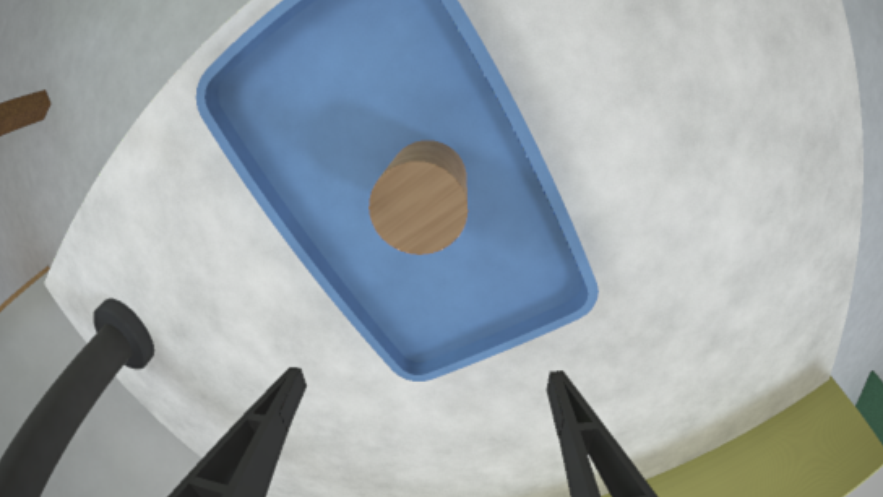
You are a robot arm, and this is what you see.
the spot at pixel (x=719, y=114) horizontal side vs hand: right
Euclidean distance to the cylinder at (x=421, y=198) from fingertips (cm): 8.9
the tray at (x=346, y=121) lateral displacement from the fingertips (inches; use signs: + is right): -2.2
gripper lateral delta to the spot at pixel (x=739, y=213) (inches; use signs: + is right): 9.4
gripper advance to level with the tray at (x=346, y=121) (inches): 5.3
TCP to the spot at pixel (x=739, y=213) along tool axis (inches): 5.4
